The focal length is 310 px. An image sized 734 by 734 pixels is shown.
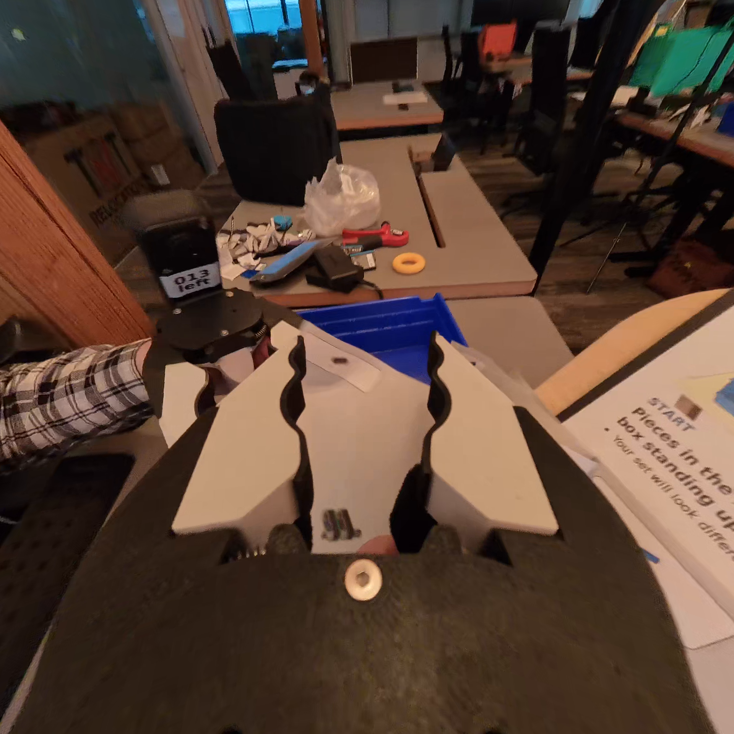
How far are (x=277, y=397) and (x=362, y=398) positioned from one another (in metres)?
0.120

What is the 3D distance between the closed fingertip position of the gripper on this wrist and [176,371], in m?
0.139

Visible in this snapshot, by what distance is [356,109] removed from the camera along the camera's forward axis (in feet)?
5.066

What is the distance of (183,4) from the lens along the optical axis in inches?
127.29

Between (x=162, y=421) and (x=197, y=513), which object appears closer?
(x=197, y=513)

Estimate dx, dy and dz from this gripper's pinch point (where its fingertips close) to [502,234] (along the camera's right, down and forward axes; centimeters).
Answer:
(32.7, -30.6, 59.1)

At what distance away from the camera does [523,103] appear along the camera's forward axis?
391.8cm

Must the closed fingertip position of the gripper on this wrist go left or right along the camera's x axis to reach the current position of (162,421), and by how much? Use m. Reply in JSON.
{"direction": "left", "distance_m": 0.123}

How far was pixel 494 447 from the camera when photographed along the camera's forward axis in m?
0.078

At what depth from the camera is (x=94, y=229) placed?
7.463 feet

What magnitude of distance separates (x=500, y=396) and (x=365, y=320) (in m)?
0.414

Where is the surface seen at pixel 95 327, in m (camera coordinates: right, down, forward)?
(-0.544, -0.079, 0.617)

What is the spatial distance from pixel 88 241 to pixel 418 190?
84.8 cm

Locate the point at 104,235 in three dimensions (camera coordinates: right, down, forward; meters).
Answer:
(-2.012, -1.008, 2.358)

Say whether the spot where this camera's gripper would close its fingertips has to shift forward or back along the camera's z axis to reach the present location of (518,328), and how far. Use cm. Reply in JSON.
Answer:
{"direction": "forward", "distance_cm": 41.6}

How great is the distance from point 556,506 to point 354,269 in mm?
569

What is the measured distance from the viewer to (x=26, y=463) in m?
0.360

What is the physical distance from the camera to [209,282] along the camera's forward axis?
0.763 ft

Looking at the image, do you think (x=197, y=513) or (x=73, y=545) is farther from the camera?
(x=73, y=545)

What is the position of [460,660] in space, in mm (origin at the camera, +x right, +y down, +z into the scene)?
(13, 40, 41)

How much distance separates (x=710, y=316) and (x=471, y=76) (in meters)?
4.941

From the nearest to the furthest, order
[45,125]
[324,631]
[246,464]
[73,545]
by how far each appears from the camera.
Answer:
1. [324,631]
2. [246,464]
3. [73,545]
4. [45,125]

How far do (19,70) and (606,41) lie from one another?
10.676ft

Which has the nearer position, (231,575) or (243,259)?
(231,575)

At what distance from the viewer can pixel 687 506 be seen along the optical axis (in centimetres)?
11.5

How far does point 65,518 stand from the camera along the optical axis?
374 mm

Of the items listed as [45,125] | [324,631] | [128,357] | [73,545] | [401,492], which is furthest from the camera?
[45,125]
